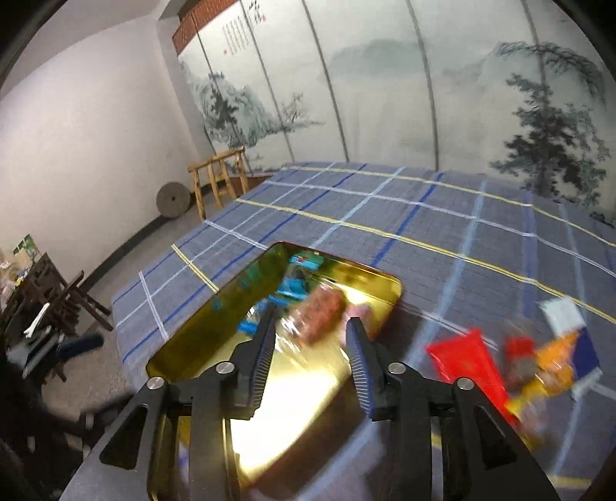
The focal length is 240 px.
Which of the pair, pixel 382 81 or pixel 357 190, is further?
pixel 382 81

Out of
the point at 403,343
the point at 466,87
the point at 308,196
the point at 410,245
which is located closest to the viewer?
the point at 403,343

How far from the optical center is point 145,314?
1.118 feet

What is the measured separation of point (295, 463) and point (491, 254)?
0.336 m

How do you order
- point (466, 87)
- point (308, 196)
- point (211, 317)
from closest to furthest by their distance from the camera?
point (211, 317) < point (308, 196) < point (466, 87)

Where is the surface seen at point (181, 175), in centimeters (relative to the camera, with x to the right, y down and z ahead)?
(-168.8, -114.0, 266.7)

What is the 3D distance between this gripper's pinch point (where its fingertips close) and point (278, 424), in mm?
124

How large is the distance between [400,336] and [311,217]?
0.929 ft

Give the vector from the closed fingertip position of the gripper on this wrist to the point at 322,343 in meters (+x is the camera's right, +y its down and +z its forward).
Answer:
(0.012, 0.048, 0.105)

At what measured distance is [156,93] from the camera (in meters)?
1.911

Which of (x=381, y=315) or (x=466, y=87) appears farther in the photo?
(x=466, y=87)

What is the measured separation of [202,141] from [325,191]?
2963mm

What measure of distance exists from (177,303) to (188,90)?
322.0 cm

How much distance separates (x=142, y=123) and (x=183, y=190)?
109.0cm

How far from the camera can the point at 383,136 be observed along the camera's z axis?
0.980m

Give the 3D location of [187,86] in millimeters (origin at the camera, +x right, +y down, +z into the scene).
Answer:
(-1571, -2255, 2145)

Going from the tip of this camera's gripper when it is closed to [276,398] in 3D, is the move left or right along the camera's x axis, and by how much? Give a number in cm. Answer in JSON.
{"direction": "left", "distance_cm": 3.3}

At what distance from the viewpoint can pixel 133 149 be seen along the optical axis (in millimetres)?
2028

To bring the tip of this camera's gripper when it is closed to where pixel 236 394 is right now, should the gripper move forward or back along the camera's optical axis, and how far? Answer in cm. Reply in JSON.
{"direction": "back", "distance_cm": 6.2}

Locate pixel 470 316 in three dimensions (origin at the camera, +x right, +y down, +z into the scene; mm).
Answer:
(171, 58, 205)

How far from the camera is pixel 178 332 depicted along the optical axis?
22.7 cm

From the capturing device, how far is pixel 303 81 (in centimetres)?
102.4

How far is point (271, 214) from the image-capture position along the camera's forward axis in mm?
491

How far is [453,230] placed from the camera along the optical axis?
311mm

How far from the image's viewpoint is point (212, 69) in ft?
4.145

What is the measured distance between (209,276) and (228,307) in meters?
0.129
